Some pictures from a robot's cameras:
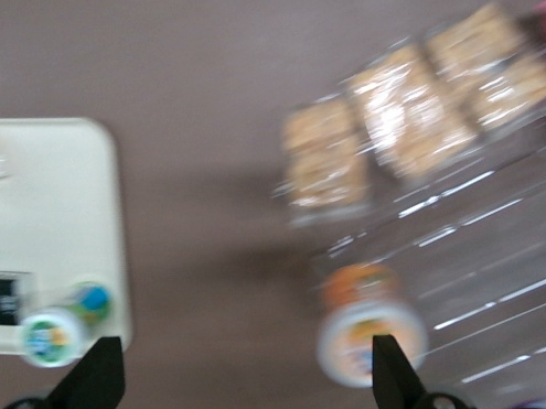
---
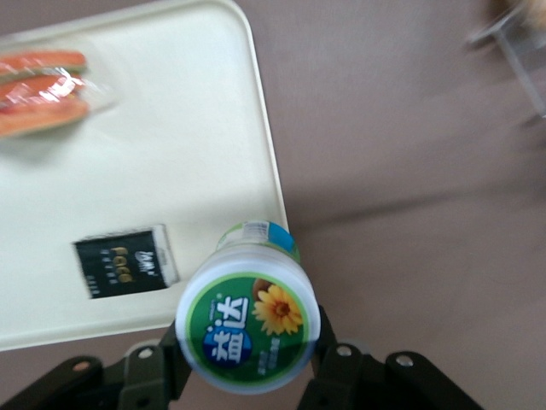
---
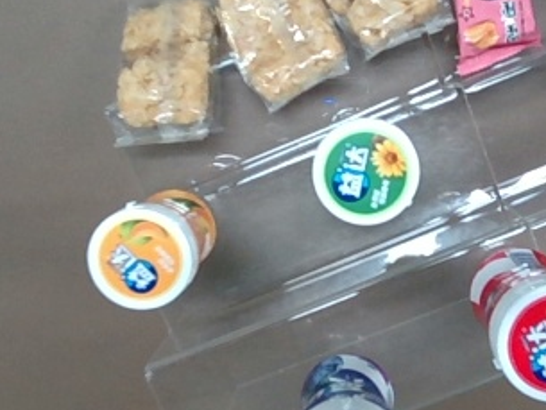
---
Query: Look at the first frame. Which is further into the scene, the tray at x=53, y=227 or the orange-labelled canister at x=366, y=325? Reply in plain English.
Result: Of the tray at x=53, y=227 and the orange-labelled canister at x=366, y=325, the camera is farther from the tray.
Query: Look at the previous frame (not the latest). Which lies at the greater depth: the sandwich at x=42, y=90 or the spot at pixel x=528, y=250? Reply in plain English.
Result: Checking the sandwich at x=42, y=90 against the spot at pixel x=528, y=250, the farther from the camera turns out to be the spot at pixel x=528, y=250.
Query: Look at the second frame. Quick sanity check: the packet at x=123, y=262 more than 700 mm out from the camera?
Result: No.
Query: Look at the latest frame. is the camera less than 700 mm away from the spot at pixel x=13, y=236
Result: Yes.
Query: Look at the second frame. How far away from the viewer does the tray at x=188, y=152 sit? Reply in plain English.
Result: The distance from the camera to the tray at x=188, y=152 is 284 mm.
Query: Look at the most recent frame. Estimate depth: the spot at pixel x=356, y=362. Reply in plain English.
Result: The scene depth at the spot at pixel x=356, y=362 is 371 mm.
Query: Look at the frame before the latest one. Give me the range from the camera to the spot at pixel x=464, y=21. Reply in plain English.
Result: The camera sees the spot at pixel x=464, y=21 at a depth of 252 mm.
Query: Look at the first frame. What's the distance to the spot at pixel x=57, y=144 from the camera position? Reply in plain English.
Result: The distance from the camera to the spot at pixel x=57, y=144 is 439 mm.
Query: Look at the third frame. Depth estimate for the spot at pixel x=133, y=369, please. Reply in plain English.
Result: The spot at pixel x=133, y=369 appears at a camera distance of 560 mm.
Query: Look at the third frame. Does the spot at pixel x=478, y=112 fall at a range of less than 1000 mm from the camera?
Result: Yes.
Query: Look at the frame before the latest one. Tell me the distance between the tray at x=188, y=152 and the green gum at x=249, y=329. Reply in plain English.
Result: The actual distance between the tray at x=188, y=152 and the green gum at x=249, y=329 is close to 198 mm.
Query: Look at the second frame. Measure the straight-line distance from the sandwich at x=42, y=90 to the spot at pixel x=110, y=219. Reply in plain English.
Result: The 3D distance between the sandwich at x=42, y=90 and the spot at pixel x=110, y=219 comes to 116 mm.
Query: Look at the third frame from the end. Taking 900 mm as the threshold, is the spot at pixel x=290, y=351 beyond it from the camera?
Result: No.
